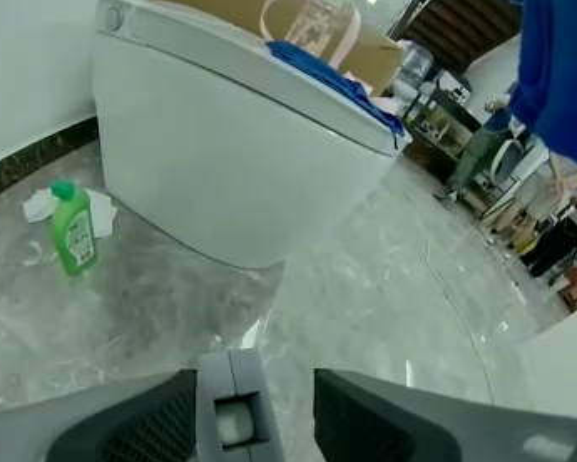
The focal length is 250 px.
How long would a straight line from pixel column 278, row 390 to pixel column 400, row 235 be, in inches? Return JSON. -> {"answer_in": 42.6}
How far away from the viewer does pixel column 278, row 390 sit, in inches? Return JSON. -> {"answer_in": 18.8}
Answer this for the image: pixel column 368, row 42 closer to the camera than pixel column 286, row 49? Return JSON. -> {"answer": false}
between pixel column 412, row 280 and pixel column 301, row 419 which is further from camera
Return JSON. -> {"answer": "pixel column 412, row 280"}
